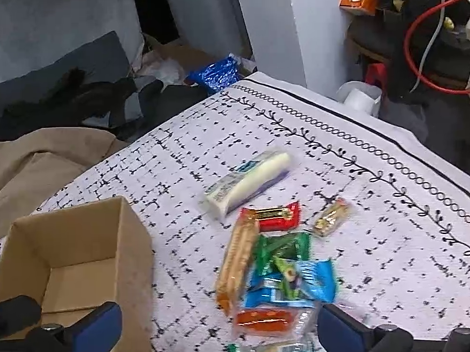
how long is the thing, the white tube-shaped pack located at [248, 184]
(Unit: cm) Leave out the unit.
12

Which is the far one, the white tube-shaped pack located at [248, 184] or the long biscuit stick located at [234, 262]?
white tube-shaped pack

Distance of the cardboard box located at [80, 260] relative to the patterned cloth located at [422, 250] in cm? Leave out the unit.
41

